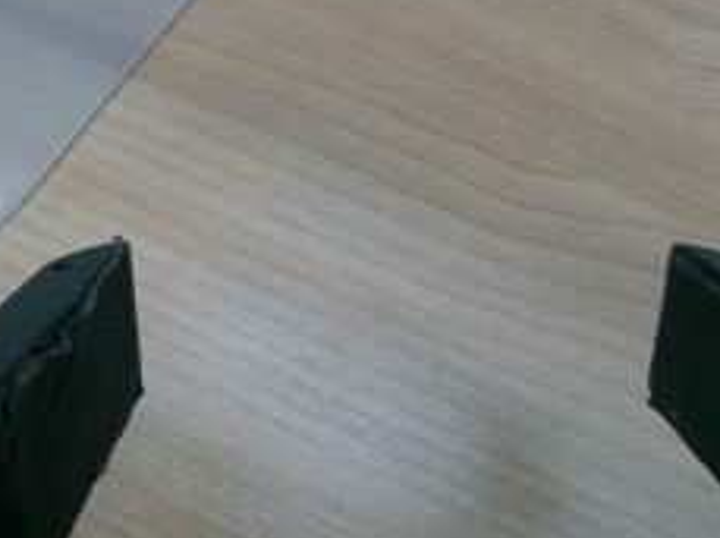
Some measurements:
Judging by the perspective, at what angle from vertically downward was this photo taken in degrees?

24°

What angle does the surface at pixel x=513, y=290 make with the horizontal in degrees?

0°

